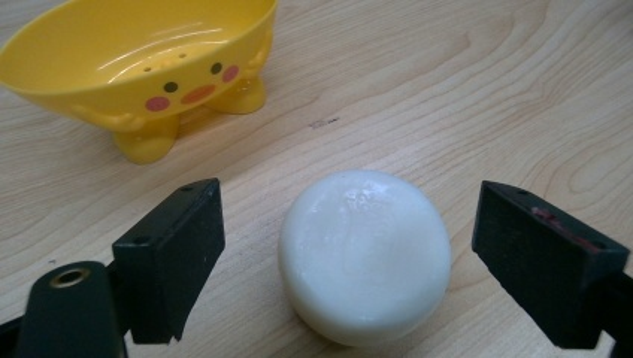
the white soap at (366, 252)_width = 6.1 cm
